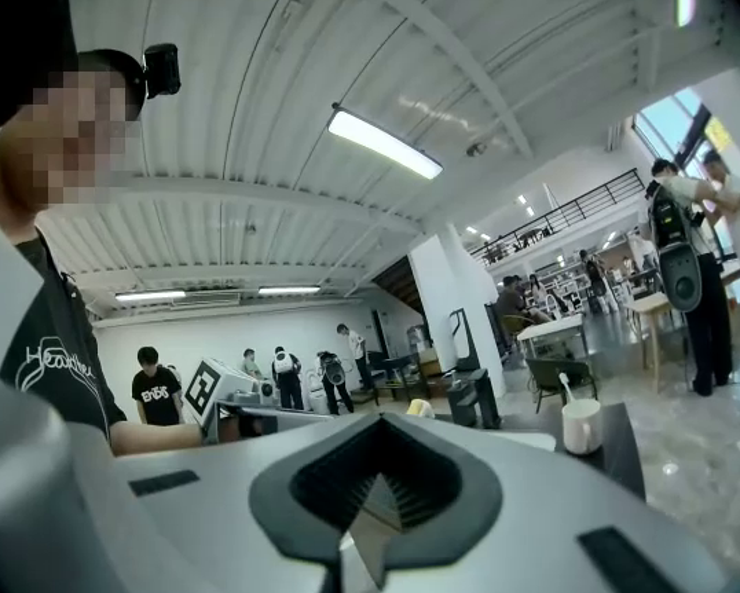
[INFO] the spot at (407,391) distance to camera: 2.833 metres
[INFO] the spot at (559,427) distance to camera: 0.324 metres
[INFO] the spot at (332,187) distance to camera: 1.964 metres
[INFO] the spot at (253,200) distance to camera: 1.627 metres
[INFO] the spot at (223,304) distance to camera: 3.272 metres
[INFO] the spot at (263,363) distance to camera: 3.615 metres
